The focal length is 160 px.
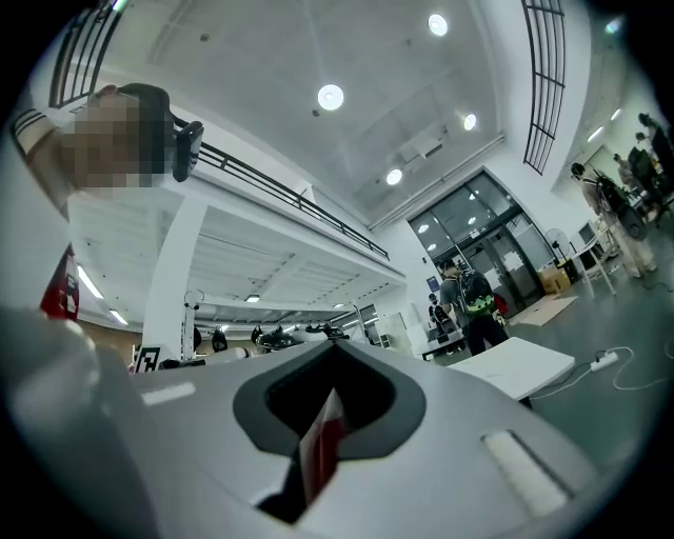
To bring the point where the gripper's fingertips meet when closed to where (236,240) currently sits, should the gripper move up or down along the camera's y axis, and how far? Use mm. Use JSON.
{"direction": "up", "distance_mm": 377}

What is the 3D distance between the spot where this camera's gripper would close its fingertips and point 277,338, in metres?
1.461

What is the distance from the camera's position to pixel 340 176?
4.715 meters

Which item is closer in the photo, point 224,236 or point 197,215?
point 197,215

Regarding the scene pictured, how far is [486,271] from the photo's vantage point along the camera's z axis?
366.0 centimetres

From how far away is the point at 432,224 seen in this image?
509.2 centimetres

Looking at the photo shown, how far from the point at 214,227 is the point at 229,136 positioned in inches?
95.56

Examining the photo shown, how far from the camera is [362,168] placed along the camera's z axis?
4.677 m

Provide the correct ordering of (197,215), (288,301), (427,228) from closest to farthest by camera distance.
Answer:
1. (197,215)
2. (288,301)
3. (427,228)

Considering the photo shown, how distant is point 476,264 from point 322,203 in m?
4.819

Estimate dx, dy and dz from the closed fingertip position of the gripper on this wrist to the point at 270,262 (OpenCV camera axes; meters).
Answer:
(-1.136, -0.080, 2.434)

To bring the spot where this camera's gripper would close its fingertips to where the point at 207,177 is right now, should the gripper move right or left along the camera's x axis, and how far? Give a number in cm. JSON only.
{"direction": "left", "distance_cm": 123.0}

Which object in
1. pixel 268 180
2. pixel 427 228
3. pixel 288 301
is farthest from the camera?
pixel 427 228

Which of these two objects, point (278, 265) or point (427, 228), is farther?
point (427, 228)

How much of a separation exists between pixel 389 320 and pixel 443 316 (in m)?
1.695

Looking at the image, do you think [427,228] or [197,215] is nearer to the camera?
[197,215]

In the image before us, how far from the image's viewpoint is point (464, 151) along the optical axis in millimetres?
4012

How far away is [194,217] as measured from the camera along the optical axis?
0.987m

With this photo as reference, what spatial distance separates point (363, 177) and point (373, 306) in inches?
183.37

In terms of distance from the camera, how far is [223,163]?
5.280 feet

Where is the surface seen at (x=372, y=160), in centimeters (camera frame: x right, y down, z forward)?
(106.5, -328.4, 447.2)

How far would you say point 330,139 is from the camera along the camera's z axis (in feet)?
11.909

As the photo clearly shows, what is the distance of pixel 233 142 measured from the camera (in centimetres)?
252.4

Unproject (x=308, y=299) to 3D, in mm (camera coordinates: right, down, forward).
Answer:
(-871, 1007, 4445)

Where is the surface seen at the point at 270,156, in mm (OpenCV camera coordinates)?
(-1555, -2457, 3057)

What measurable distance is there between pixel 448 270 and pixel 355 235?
3.028 meters

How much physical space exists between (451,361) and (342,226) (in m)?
3.911
